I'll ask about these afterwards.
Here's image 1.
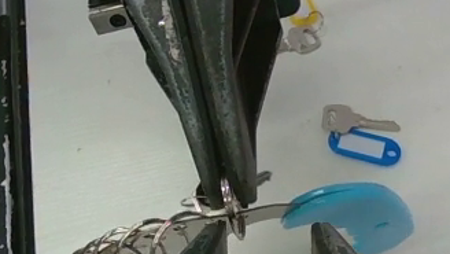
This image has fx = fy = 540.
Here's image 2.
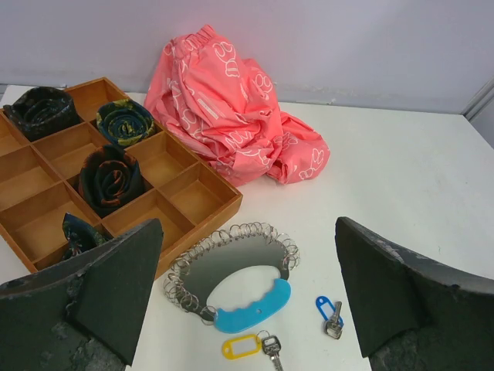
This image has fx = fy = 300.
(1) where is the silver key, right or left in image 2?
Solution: right
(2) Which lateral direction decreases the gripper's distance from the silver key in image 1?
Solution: right
